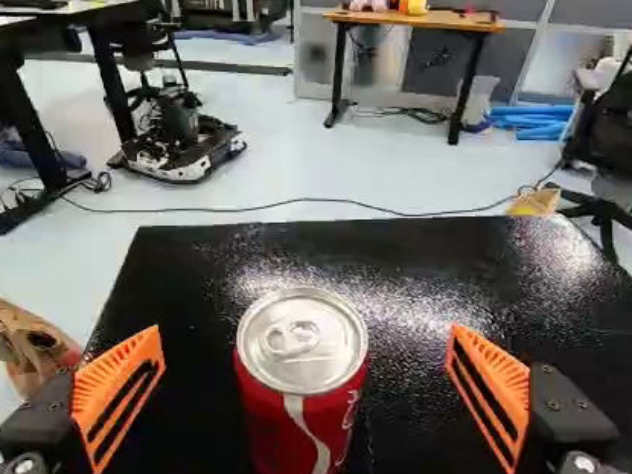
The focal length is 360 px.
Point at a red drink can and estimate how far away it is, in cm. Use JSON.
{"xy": [302, 339], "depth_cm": 15.0}
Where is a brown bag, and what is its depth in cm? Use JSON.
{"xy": [34, 348], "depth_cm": 83.4}
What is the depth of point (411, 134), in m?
2.59
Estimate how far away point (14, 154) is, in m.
2.11
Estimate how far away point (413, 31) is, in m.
2.55
